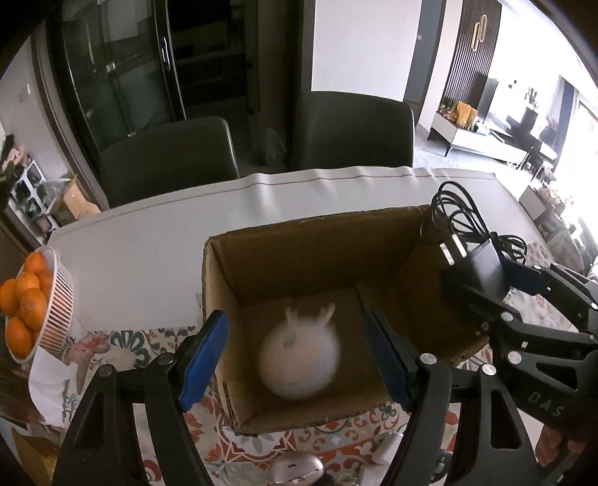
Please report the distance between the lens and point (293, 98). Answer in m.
around 1.143 m
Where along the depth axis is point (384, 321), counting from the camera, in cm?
around 10.0 cm
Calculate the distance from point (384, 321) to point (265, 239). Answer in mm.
around 118 mm
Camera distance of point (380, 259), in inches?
around 10.3 in
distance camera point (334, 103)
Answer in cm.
around 53.8 cm
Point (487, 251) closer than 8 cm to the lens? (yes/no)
no
